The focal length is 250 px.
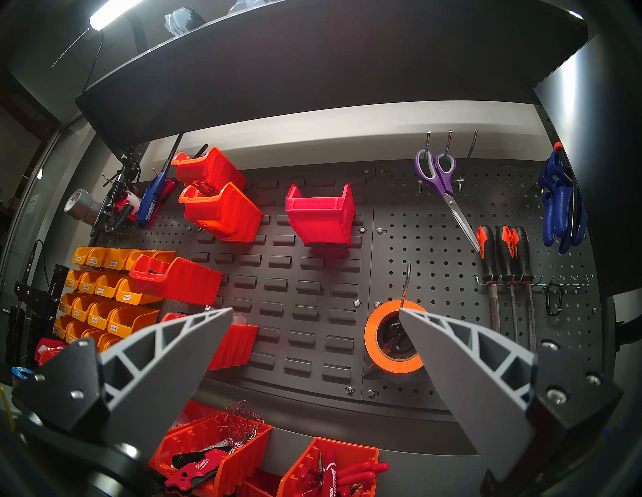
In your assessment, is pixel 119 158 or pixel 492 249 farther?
pixel 119 158

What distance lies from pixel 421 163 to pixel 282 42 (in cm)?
40.4

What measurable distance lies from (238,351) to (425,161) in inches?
19.00

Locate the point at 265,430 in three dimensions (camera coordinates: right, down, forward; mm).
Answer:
(-83, 299, 361)

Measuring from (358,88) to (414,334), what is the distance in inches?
25.19

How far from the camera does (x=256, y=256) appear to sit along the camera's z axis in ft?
1.803

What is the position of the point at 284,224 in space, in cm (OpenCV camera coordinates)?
(-7.6, -5.1, 56.2)

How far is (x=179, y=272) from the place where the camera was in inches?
16.65

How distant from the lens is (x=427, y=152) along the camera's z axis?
0.426 metres

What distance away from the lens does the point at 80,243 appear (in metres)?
0.964

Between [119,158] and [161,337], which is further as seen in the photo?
[119,158]

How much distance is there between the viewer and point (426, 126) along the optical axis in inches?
27.60

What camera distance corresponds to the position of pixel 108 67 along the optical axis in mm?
840

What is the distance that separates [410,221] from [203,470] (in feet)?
1.727

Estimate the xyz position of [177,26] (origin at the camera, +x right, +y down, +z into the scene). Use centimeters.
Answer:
(-33.6, -53.0, 46.5)

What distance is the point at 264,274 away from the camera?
1.729 feet

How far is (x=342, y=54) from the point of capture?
49.2 cm

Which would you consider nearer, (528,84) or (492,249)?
(492,249)

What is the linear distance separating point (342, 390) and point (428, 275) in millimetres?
258

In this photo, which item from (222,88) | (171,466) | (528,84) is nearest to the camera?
(171,466)

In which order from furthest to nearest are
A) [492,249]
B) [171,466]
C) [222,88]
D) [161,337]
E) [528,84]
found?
[222,88], [528,84], [492,249], [171,466], [161,337]

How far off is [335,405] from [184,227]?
56.6 cm

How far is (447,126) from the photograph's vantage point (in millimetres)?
683
